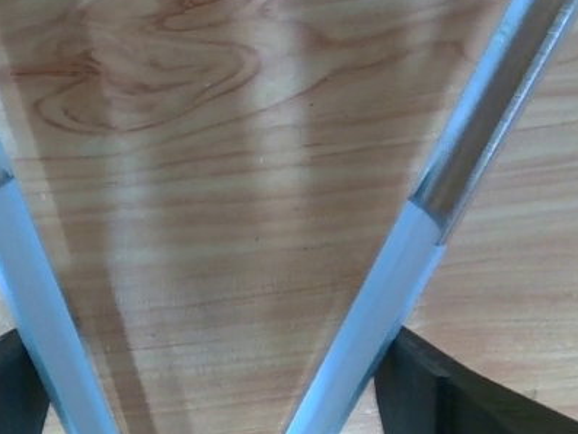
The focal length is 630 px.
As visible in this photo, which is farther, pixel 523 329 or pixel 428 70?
pixel 523 329

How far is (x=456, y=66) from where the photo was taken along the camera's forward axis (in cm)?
13.3

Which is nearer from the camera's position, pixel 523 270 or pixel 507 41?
pixel 507 41

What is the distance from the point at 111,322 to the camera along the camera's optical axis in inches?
5.79

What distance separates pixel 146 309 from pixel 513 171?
0.294 ft

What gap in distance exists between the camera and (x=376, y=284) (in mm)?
145

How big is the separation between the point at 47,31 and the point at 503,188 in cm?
10.2

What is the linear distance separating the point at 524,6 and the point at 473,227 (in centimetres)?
4.8

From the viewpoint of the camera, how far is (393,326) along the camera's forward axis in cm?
14.3

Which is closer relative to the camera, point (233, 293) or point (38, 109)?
point (38, 109)

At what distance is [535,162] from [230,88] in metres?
0.069

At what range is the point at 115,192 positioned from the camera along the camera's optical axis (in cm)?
13.5

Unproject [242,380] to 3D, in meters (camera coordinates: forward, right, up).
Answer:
(0.158, -0.012, -0.042)

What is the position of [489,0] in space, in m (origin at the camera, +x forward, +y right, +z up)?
(0.128, 0.039, 0.042)

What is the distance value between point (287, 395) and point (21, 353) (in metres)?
0.070

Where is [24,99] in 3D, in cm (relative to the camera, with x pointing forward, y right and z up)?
(12.4, -5.4, 2.4)

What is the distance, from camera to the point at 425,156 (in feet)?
0.458

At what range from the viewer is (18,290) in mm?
121

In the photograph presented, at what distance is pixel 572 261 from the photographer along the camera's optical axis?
0.155 metres

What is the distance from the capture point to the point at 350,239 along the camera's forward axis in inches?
5.73
